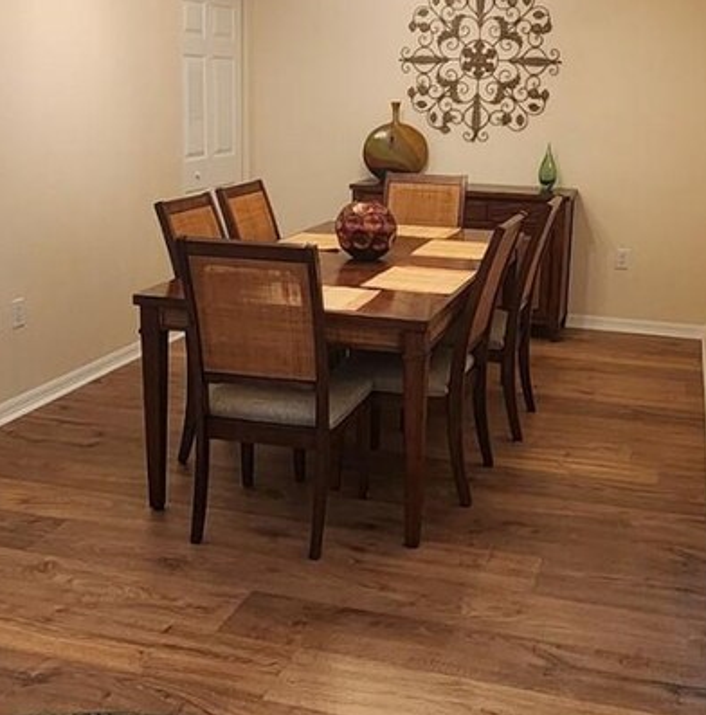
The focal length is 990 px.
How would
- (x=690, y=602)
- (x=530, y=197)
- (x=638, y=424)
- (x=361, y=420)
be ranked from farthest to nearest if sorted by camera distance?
1. (x=530, y=197)
2. (x=638, y=424)
3. (x=361, y=420)
4. (x=690, y=602)

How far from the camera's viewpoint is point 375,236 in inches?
139

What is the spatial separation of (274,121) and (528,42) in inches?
62.0

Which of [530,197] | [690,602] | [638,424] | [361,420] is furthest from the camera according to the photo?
[530,197]

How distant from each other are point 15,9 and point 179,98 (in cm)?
136

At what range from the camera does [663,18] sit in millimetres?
5047

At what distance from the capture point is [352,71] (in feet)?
18.5

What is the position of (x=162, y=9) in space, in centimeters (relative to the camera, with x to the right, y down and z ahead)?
(-95, -173, 486)

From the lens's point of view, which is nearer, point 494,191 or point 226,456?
point 226,456

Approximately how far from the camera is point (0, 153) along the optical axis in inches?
151

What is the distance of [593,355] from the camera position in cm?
503

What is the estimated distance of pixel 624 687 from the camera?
2.34 meters

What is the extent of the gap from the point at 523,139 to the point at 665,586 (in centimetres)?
324

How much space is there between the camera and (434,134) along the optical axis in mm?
5587

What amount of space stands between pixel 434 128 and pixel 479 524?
304 centimetres

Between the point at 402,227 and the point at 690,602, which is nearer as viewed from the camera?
the point at 690,602

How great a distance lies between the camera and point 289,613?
2647 millimetres

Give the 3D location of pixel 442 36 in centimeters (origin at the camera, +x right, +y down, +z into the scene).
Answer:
(50, -179, 543)

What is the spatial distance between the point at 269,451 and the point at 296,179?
8.56 feet

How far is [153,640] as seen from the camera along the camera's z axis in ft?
8.29

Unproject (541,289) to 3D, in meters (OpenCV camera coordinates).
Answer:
(1.00, -0.36, 5.23)

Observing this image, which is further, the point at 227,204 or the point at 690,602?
the point at 227,204

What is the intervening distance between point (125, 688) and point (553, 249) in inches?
137
